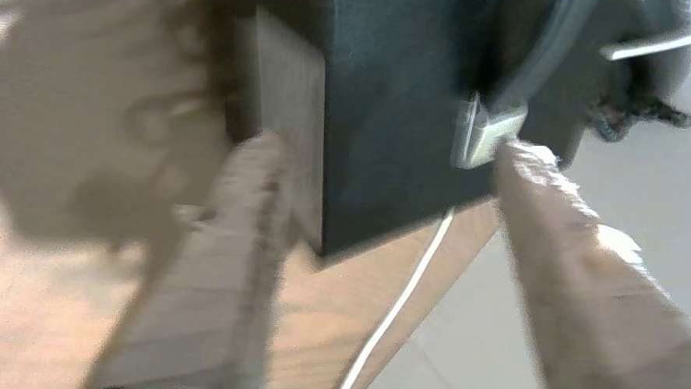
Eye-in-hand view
what is distance of point <442, 83> to the camera
I need it in centimetres.
Answer: about 17.9cm
Are the camera and point <429, 160> separated by more than 8.1cm? (yes/no)
Answer: yes
What's the distance from my viewpoint to point <273, 72>, in centimetres?
Answer: about 19.9cm
the camera and point <354, 6> less than 30cm apart? (yes/no)
Answer: yes
Roughly how far is point <438, 136> from point <354, 6> in the actual scene, in centimetres?
Answer: about 6.6cm
